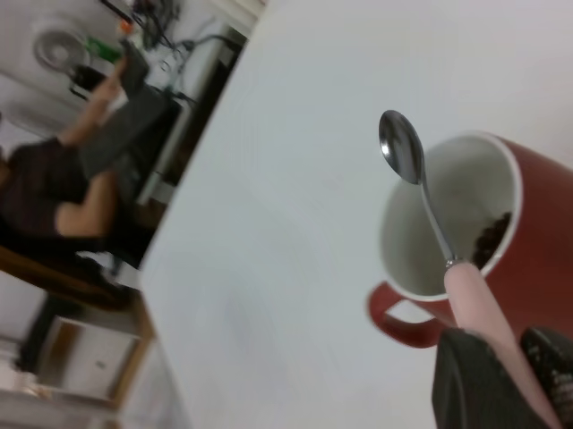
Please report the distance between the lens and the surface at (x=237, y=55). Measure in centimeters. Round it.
It's about 117 cm away.
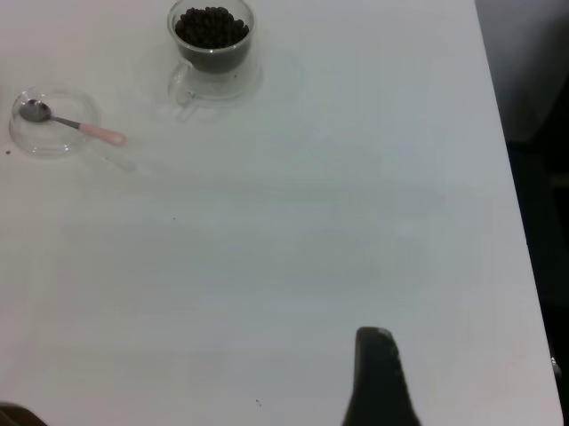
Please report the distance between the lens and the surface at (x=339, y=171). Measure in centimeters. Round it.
It's about 53 cm away.
